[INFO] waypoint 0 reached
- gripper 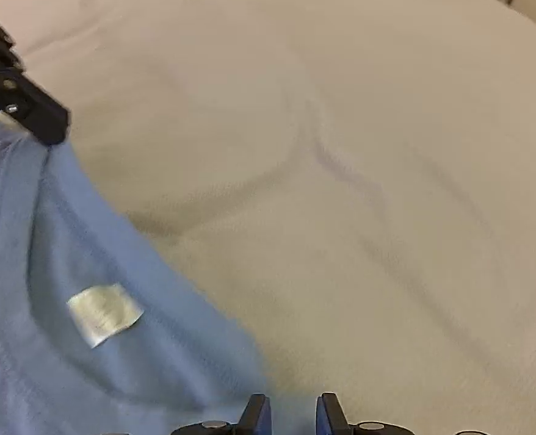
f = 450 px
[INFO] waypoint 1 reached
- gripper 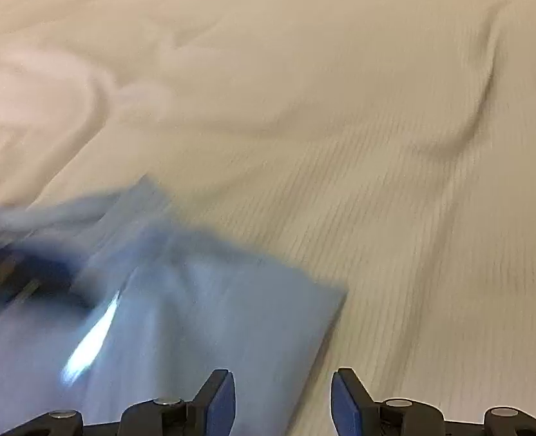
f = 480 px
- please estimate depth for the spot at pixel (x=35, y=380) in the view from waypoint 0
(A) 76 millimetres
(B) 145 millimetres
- B
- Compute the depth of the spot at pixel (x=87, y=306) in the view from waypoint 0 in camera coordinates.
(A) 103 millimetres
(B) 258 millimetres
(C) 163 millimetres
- C
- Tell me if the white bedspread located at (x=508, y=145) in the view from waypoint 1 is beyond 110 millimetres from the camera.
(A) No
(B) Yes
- B
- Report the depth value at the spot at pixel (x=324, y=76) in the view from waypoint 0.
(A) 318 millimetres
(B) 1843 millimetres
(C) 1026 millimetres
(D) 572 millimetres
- A
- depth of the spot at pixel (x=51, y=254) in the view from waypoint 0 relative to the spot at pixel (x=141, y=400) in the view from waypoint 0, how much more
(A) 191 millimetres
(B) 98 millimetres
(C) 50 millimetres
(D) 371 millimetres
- C
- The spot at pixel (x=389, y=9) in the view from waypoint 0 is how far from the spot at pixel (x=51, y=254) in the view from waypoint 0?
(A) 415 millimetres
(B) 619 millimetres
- A
